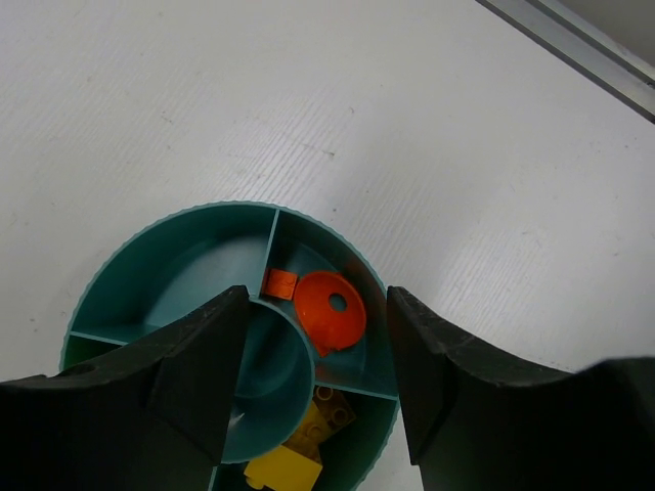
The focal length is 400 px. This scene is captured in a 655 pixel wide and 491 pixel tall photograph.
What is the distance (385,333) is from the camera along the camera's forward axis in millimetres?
205

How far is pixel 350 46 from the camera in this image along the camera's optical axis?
0.990ft

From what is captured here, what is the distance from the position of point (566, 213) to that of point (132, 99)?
0.33 m

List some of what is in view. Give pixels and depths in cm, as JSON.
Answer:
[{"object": "teal bowl", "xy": [133, 275], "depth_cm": 19.5}]

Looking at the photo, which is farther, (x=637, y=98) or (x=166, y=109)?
(x=637, y=98)

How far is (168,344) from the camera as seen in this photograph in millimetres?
91

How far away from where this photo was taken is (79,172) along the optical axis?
0.873ft

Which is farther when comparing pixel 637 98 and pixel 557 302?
pixel 637 98

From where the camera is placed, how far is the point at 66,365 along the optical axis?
0.17 metres

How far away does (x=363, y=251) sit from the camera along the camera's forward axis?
0.28m

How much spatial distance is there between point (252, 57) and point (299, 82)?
0.04 meters

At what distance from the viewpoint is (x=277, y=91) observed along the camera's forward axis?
0.29 metres

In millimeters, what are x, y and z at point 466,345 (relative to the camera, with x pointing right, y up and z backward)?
(30, -21, -88)

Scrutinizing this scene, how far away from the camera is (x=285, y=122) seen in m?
0.29

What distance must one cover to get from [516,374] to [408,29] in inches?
12.30

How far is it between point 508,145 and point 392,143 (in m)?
0.09

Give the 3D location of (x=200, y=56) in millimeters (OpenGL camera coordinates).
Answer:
(-94, 140, -286)
